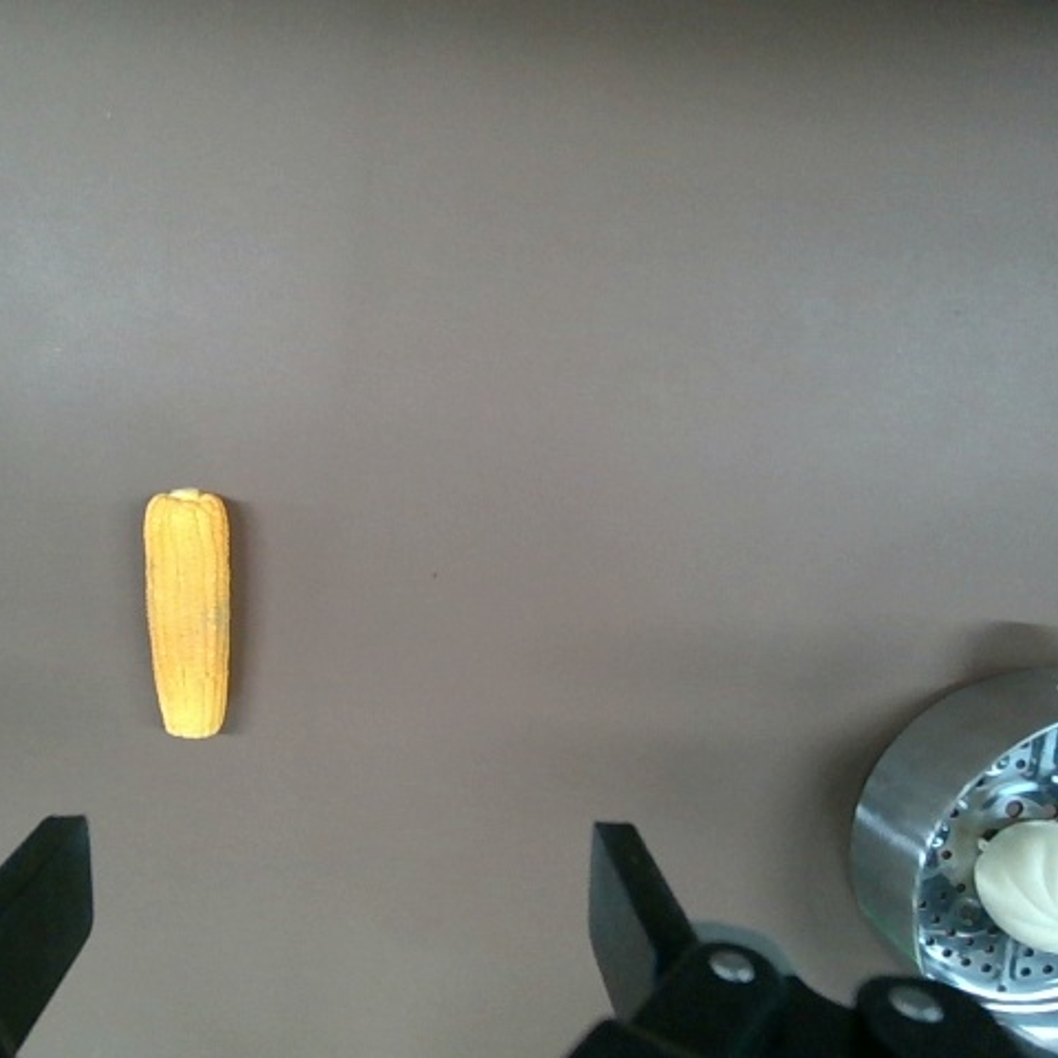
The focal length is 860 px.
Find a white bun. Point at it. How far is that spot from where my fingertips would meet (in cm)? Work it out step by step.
Where the fingertips would meet: at (348, 843), depth ~ 16.4 cm
White bun: at (1045, 878), depth ~ 51.0 cm
Ahead = object depth - fingertip depth = 51.0 - 16.4 = 34.6 cm
Right of the fingertips ~ 39.8 cm
Down from the fingertips ~ 14.9 cm
Straight-line distance = sqrt(ahead**2 + right**2 + down**2) = sqrt(34.6**2 + 39.8**2 + 14.9**2) = 54.8 cm
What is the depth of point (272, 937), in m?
0.586
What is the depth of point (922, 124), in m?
0.505
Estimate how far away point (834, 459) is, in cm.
53.2
